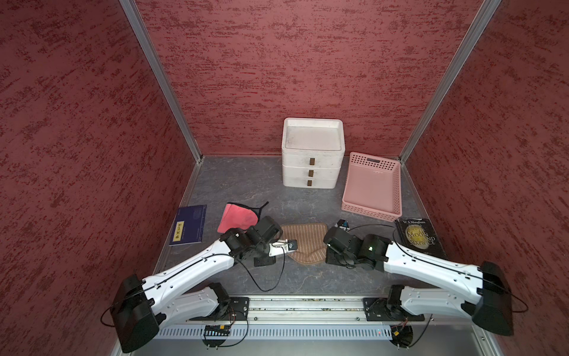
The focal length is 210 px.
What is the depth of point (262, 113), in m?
1.049
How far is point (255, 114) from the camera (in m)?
1.052
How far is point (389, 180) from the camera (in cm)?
113.6
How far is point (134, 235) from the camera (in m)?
0.766
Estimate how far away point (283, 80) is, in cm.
91.9
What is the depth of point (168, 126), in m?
0.979
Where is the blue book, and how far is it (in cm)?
(188, 227), 94.3 cm
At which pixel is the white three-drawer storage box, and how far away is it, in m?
(313, 149), 0.915 m
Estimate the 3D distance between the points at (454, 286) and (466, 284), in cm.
2.2
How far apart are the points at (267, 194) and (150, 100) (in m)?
0.629
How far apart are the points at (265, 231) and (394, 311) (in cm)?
46.7
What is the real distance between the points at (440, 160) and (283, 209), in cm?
75.3
